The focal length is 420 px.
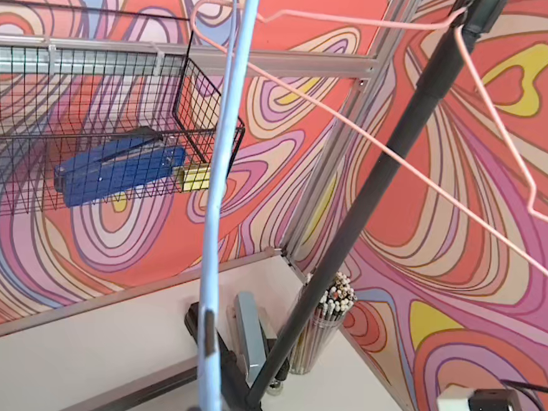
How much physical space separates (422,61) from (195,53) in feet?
1.377

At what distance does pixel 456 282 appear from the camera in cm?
77.6

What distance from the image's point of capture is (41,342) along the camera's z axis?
64.4 centimetres

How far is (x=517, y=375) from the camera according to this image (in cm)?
72.6

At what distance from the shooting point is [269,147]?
0.825 meters

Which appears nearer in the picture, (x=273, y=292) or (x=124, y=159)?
(x=124, y=159)

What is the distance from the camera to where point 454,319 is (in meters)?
0.788

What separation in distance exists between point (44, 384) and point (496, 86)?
806mm

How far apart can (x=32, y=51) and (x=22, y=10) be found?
0.041 meters

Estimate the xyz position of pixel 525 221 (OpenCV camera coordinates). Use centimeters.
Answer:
(36.0, 2.1, 68.7)

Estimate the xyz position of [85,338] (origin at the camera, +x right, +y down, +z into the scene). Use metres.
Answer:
(-0.327, 0.214, 0.679)

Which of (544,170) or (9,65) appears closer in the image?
(9,65)

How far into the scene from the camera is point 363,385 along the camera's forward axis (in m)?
0.835

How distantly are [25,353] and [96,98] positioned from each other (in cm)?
40.2

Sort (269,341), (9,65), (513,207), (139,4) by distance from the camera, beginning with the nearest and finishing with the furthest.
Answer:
1. (9,65)
2. (139,4)
3. (513,207)
4. (269,341)

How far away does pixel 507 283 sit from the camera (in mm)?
717

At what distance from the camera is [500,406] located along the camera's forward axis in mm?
306
